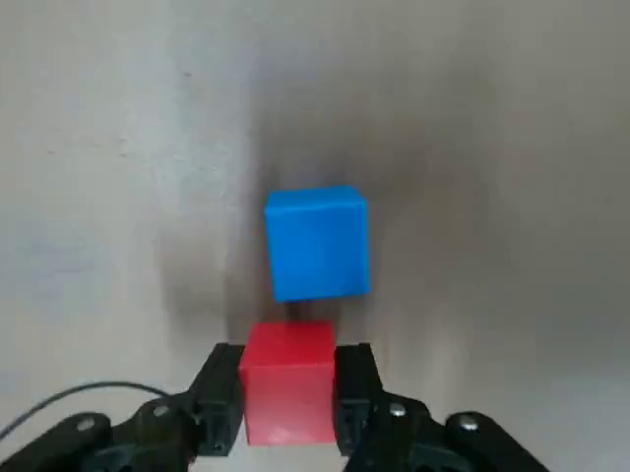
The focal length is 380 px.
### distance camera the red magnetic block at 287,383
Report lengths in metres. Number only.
0.126

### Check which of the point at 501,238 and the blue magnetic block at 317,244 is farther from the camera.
point at 501,238

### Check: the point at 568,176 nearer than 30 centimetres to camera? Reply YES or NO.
YES.

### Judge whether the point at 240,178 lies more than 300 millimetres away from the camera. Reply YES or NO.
NO.

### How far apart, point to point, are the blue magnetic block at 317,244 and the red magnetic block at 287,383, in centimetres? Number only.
4.8

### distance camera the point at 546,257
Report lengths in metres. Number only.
0.176

